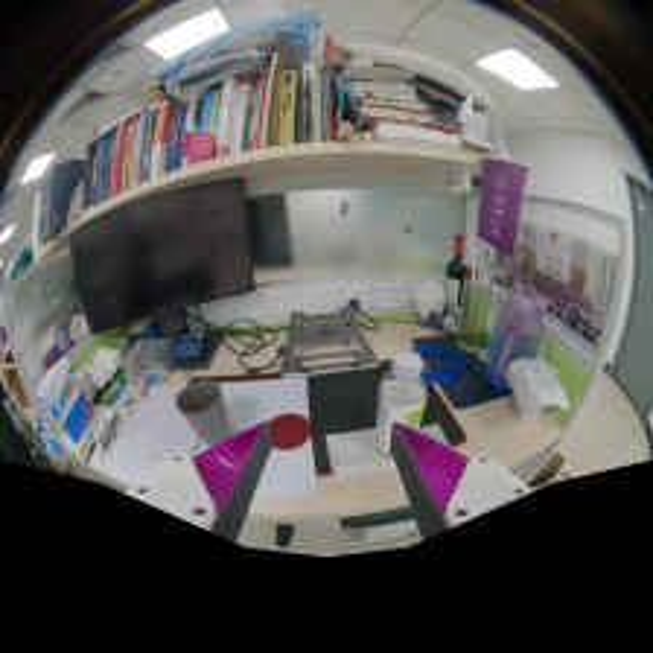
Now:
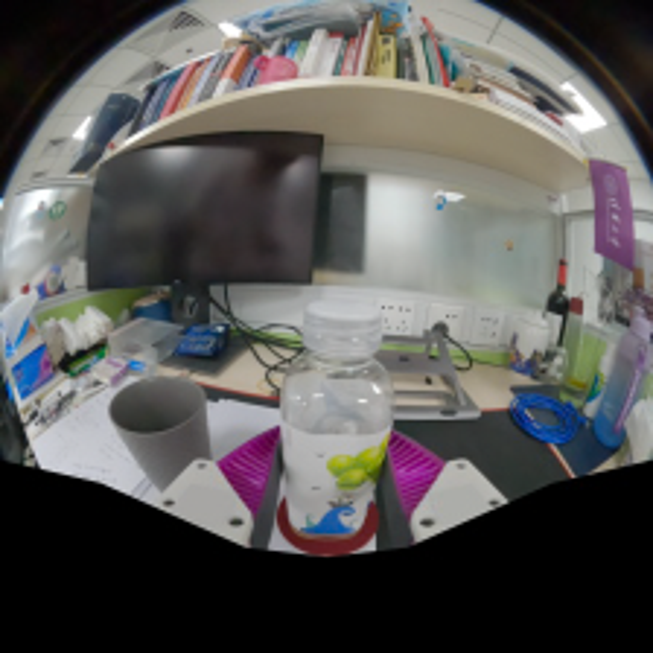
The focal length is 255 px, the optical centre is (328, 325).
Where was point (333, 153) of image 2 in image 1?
[254, 185]
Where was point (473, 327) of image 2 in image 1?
[381, 297]
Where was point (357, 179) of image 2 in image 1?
[277, 197]
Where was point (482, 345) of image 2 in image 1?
[390, 309]
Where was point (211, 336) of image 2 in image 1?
[196, 342]
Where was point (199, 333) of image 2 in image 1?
[186, 341]
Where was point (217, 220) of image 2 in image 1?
[179, 261]
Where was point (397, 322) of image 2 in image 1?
[321, 303]
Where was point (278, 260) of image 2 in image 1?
[229, 280]
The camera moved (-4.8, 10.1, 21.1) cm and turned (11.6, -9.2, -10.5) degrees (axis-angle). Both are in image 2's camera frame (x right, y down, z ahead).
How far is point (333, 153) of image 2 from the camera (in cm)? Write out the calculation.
Match in image 1: (254, 185)
Lens distortion: too large to triangulate
Depth: about 46.8 cm
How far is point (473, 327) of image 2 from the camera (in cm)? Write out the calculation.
Match in image 1: (381, 297)
Lens distortion: too large to triangulate
Depth: about 50.7 cm
